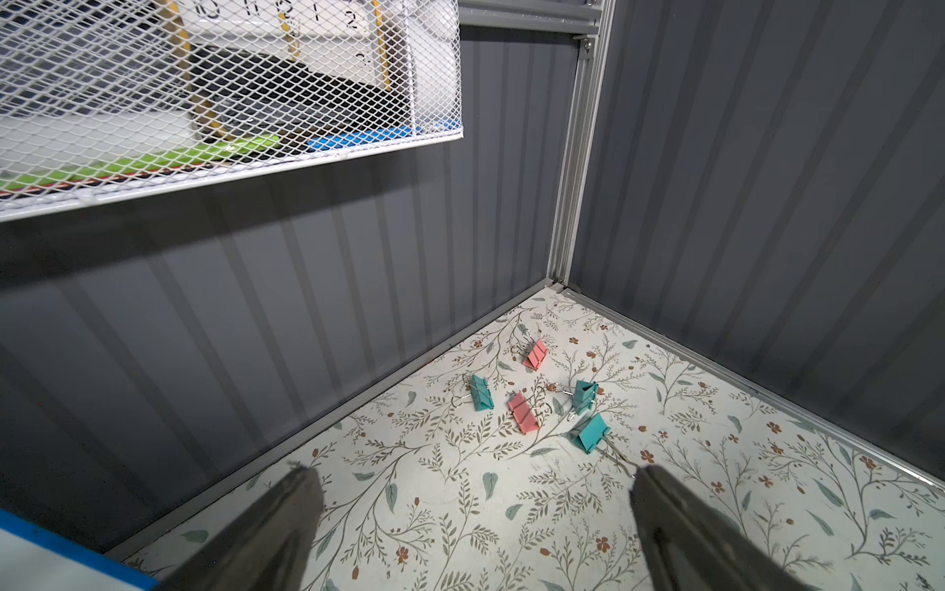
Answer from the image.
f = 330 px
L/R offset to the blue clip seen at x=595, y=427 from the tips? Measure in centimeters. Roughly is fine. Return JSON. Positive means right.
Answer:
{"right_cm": 17}
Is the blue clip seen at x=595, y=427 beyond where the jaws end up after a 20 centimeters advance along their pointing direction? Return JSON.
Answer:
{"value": true}
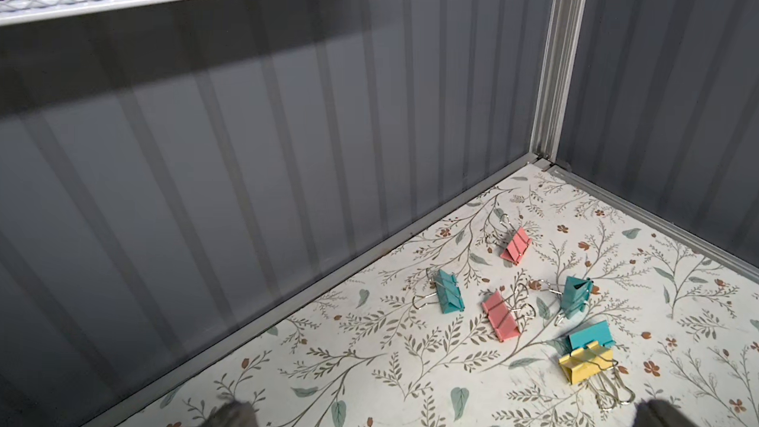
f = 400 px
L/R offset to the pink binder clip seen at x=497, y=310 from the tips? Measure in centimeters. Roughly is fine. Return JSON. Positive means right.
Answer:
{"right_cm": 7}
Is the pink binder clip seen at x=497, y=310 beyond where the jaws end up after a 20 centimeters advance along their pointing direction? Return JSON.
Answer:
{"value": true}
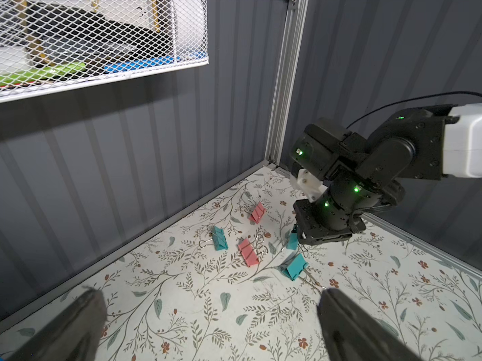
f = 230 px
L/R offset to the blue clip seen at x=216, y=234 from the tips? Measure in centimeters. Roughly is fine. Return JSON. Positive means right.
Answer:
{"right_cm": 2}
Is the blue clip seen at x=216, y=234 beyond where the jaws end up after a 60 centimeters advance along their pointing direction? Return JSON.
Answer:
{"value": false}
